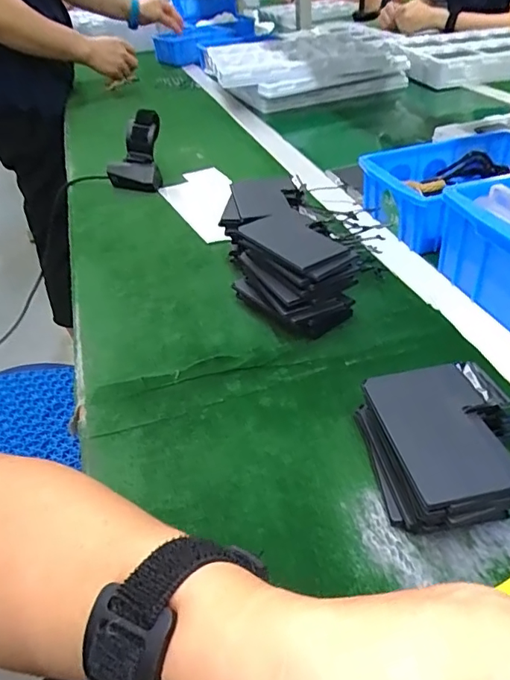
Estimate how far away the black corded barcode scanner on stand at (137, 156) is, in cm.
67.9
